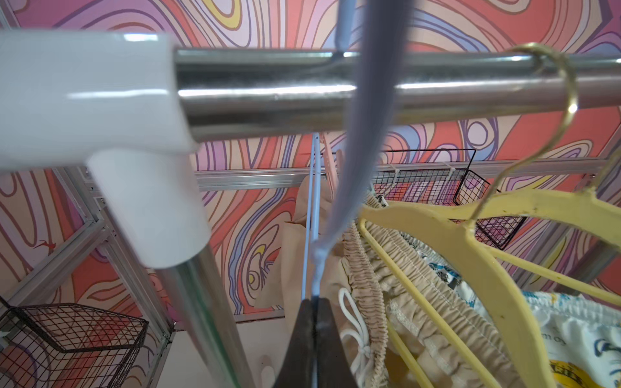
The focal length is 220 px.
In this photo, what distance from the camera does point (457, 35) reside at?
0.406m

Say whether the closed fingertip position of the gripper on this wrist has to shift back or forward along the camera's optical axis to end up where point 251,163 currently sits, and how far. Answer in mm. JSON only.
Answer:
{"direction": "forward", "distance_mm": 370}

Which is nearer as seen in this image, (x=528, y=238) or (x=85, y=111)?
(x=85, y=111)

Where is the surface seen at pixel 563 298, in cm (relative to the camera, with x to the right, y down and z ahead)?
(19.3, 7.7, 16.5)

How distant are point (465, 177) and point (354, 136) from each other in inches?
22.64

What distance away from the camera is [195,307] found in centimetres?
8.2

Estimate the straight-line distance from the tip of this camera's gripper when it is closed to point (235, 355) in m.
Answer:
0.047

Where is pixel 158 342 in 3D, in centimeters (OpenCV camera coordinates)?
(-43.9, 40.6, 61.9)

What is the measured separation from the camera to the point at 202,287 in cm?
8.0

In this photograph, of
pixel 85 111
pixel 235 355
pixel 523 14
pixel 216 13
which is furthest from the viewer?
pixel 523 14

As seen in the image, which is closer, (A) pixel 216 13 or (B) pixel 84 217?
(A) pixel 216 13

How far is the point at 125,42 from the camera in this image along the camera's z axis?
0.046 metres

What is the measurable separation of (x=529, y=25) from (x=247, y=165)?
604 millimetres

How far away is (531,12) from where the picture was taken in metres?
0.399

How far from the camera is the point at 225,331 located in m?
0.097

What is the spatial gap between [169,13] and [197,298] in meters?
0.426

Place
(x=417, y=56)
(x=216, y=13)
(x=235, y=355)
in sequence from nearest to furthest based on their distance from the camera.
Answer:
(x=417, y=56) < (x=235, y=355) < (x=216, y=13)

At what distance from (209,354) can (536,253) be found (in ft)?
3.305

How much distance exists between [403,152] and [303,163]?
0.235 meters

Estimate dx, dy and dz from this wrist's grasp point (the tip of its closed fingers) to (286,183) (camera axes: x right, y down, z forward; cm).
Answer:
(-5.6, -6.5, 37.7)

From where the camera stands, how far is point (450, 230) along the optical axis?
4.95 inches

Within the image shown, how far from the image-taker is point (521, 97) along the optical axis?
79mm

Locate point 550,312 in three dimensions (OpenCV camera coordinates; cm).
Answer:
(18.5, 8.8, 16.8)

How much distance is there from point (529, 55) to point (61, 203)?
0.612 metres

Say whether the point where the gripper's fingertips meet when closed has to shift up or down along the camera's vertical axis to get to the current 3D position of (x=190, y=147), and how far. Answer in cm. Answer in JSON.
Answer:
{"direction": "up", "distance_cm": 6.1}

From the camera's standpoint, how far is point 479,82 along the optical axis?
2.87 inches

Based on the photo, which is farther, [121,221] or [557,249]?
[557,249]
